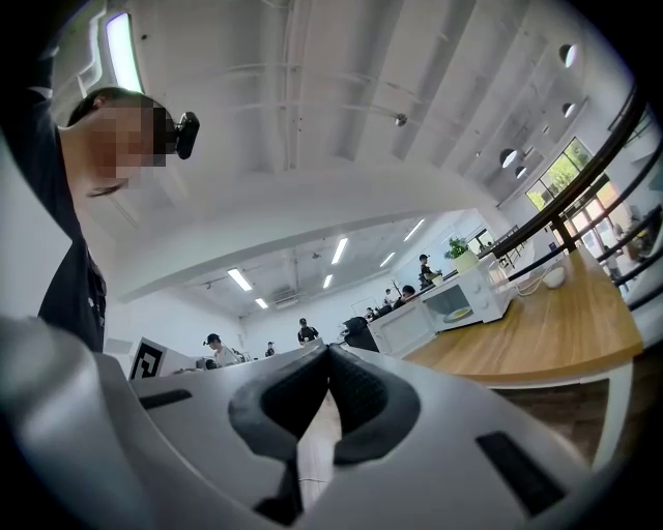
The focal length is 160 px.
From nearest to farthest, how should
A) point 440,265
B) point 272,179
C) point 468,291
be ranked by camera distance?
point 468,291 → point 272,179 → point 440,265

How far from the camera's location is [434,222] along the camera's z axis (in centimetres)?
480.9

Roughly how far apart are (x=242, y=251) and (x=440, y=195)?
390.2 centimetres

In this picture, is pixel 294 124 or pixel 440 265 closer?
pixel 294 124

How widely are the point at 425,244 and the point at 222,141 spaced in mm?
6274

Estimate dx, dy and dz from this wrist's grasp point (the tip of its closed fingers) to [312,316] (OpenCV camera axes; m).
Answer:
(-0.685, 1.667, 5.260)

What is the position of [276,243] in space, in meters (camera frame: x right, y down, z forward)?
(-0.602, -0.258, 1.622)

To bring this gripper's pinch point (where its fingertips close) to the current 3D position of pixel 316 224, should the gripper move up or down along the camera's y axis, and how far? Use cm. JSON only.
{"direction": "up", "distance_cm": 56.5}

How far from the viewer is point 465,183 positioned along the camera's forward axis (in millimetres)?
3672

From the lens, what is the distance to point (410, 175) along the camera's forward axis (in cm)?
287.0

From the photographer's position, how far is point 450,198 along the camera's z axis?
2.97 meters

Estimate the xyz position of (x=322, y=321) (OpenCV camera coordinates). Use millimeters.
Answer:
(-322, 1880, 5289)

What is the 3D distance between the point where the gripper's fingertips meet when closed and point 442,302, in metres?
1.07

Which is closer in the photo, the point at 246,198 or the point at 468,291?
the point at 468,291

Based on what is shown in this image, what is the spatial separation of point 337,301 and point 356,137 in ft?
16.03

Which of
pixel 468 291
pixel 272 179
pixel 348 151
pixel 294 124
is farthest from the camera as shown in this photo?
pixel 348 151

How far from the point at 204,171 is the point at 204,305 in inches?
132.73

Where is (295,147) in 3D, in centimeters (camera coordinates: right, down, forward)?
(-50.4, -168.1, 183.8)

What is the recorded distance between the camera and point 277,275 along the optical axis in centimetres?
430.7

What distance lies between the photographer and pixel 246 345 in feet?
15.55

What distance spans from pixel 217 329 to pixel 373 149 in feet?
18.79

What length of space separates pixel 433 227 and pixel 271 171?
5462 mm

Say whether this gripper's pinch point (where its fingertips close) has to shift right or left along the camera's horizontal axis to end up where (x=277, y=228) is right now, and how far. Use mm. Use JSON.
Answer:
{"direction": "left", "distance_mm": 605}

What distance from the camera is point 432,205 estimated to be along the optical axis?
260.4cm

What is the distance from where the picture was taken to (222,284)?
11.202 ft

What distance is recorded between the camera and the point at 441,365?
0.42 metres

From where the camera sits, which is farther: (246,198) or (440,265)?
(440,265)
